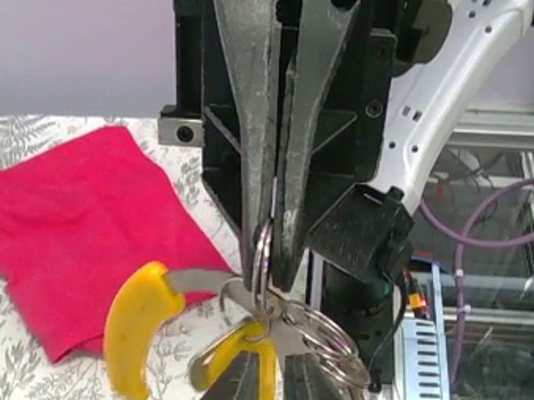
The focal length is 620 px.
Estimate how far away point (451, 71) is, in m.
0.477
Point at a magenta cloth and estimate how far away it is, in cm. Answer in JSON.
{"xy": [74, 218], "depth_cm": 64.7}
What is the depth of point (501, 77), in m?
0.751
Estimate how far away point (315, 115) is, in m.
0.155
